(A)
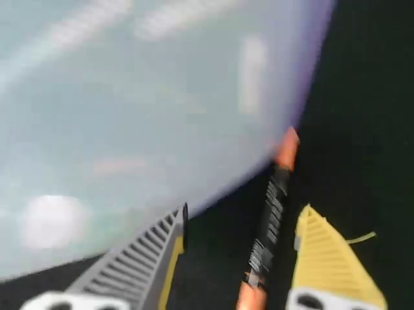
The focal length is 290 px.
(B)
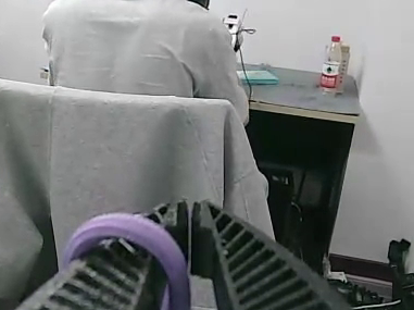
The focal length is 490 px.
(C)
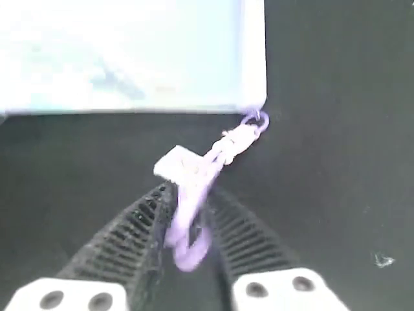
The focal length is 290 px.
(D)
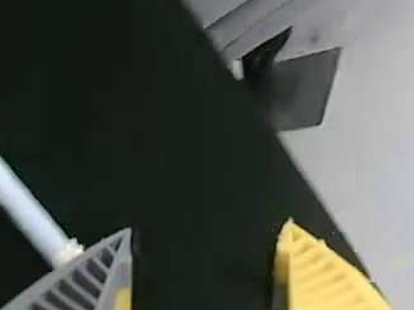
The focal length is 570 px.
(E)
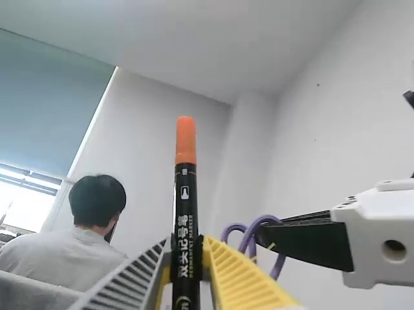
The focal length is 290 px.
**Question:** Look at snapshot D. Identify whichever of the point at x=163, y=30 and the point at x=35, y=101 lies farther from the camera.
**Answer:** the point at x=163, y=30

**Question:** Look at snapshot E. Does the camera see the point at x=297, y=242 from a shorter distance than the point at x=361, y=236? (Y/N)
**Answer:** N

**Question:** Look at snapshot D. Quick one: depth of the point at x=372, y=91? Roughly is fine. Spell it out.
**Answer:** one hundred seventeen centimetres

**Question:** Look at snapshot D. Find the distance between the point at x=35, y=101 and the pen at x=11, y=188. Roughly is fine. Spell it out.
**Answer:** five centimetres

